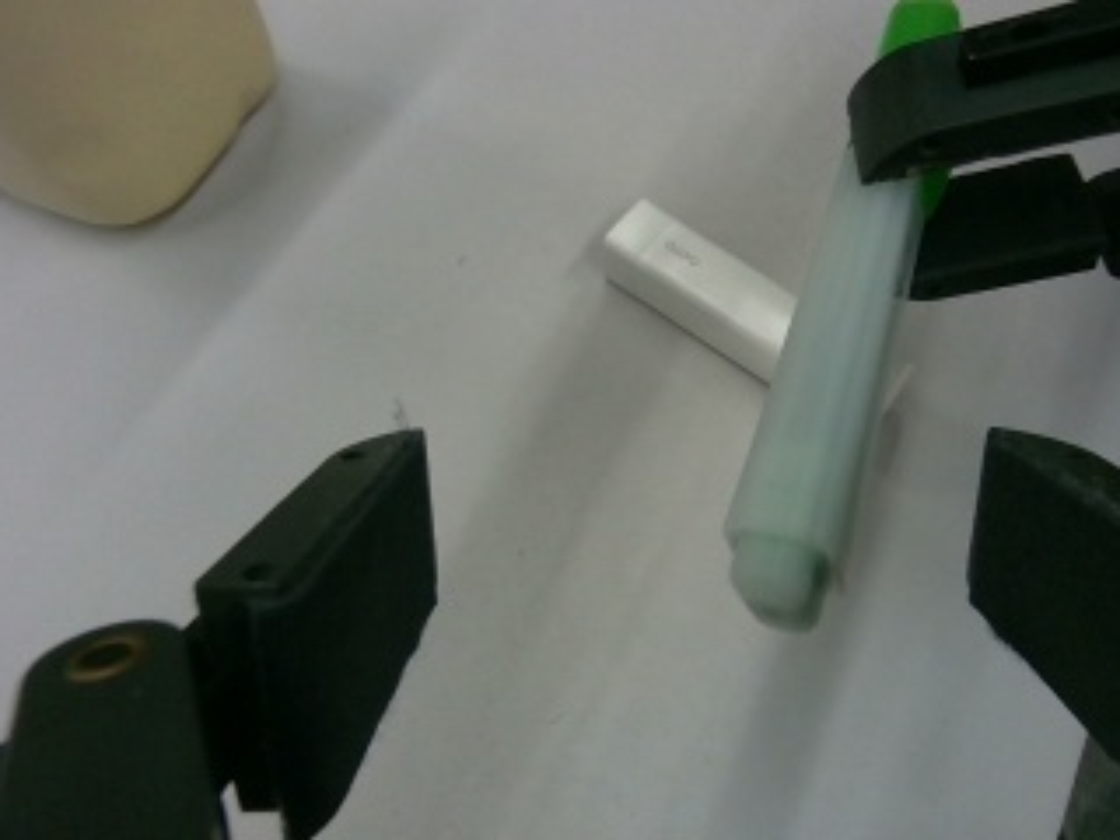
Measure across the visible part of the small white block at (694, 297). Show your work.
Physical size ≈ 2.3 cm
Edges: (677, 323), (724, 253)
Size in pixels = √((724 - 677)² + (323 - 253)²) = 84 px
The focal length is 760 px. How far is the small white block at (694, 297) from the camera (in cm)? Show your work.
Depth = focal length · physical size / size in pixels = 760 · 2.3 / 84 = 20.8 cm
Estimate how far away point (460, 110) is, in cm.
24.9
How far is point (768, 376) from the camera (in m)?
0.207
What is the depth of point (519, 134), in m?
0.247
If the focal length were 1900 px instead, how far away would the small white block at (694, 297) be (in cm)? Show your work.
Depth = focal length · physical size / size in pixels = 1900 · 2.3 / 84 = 52.0 cm
